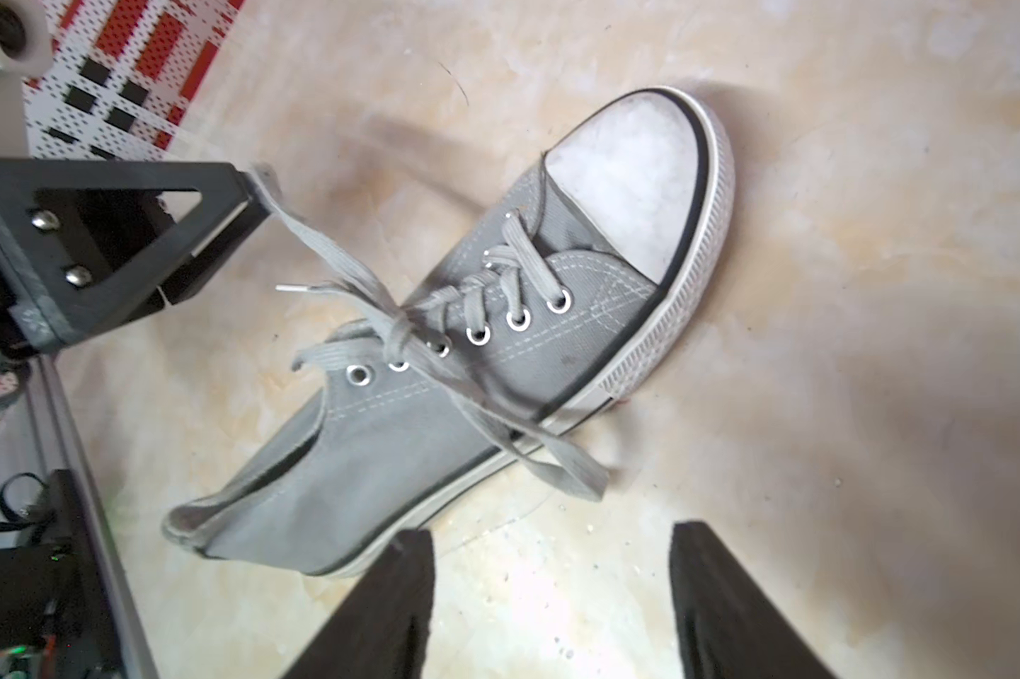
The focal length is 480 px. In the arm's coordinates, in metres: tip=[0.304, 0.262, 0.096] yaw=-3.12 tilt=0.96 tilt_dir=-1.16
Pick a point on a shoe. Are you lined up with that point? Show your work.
Shoe: pixel (548, 315)
Spot straight below the gripper: (667, 539)
Error right in the picture ≈ -0.025 m
Error up in the picture ≈ 0.069 m
Picture right, in the arm's axes = (cos(yaw), sin(yaw)) = (cos(-3.12), sin(-3.12)) = (-1.000, -0.022)
Picture up, in the arm's axes = (-sin(yaw), cos(yaw)) = (0.022, -1.000)
Move = error right · picture right + error up · picture up = -0.025 · (-1.000, -0.022) + 0.069 · (0.022, -1.000) = (0.027, -0.068) m
Goal = tip + move = (0.304, 0.262) + (0.027, -0.068) = (0.331, 0.194) m
Distance to move = √(0.027² + (-0.068)²) = 0.073 m
Lined up (within 0.02 m)? 0.073 ≥ 0.02, so no
